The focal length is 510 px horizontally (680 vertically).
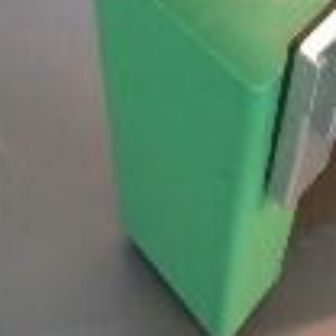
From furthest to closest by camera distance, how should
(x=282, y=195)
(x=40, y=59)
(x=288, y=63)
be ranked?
1. (x=40, y=59)
2. (x=282, y=195)
3. (x=288, y=63)

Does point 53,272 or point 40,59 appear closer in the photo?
point 53,272

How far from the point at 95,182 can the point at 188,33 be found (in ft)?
0.37

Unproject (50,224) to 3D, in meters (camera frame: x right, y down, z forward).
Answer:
(-0.051, 0.018, 0.218)

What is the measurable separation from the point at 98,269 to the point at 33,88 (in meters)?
0.09

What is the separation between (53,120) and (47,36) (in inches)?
1.82

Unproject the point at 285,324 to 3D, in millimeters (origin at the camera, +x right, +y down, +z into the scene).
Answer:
(46, 46, 197)

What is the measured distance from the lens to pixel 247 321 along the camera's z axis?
19.8 cm

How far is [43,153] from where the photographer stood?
0.774 ft

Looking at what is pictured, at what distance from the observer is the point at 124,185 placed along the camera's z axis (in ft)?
0.67

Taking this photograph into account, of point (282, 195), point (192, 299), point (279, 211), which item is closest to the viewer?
point (282, 195)

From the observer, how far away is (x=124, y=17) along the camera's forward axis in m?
0.14

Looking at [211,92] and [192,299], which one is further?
[192,299]

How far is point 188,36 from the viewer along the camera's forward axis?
12.6cm

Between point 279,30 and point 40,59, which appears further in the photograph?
point 40,59

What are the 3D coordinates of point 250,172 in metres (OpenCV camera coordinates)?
(0.022, 0.001, 0.136)

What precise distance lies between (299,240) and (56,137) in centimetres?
11.7

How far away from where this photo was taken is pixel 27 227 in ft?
0.71

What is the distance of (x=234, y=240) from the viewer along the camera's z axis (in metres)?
0.16

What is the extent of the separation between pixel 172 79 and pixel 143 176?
0.05 metres

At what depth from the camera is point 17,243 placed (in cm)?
21.4

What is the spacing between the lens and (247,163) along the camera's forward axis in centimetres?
13.2

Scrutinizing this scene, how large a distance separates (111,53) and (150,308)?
80 mm
